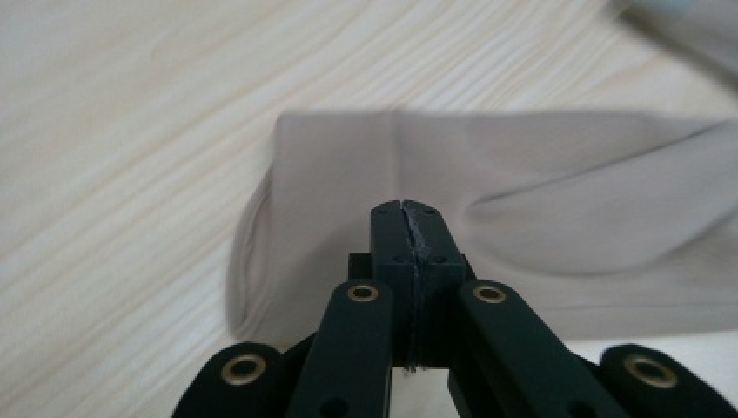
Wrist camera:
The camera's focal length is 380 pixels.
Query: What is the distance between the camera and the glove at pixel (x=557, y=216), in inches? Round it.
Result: Roughly 5in
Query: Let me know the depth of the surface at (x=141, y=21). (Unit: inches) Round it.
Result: Roughly 8in
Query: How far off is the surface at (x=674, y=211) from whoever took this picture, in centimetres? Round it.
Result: Roughly 15cm
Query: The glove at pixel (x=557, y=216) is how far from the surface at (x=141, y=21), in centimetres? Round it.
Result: Roughly 22cm
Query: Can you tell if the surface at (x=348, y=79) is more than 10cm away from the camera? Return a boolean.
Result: True
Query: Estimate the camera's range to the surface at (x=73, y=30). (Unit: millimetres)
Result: Roughly 191mm
